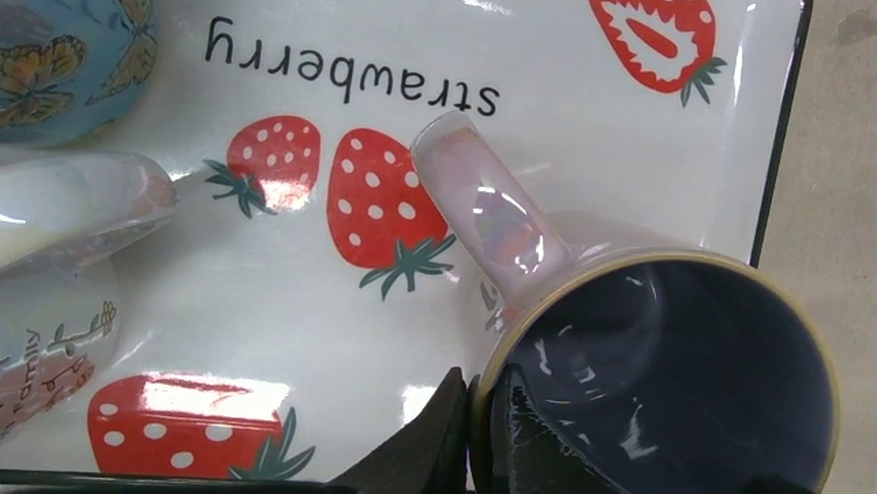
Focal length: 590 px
[request] gripper close to the strawberry tray at (618, 62): should it move right or left to back off?
(1) right (2) left
[reply] 2
[request] which way to slide the blue butterfly mug at (42, 4) so it lines up with the gripper, left or right in the photo?
(1) left (2) right
[reply] 2
[request] Depth from the camera, the blue butterfly mug at (42, 4) as reference: is the strawberry tray at (618, 62) closer or farther?
(1) farther (2) closer
[reply] 1
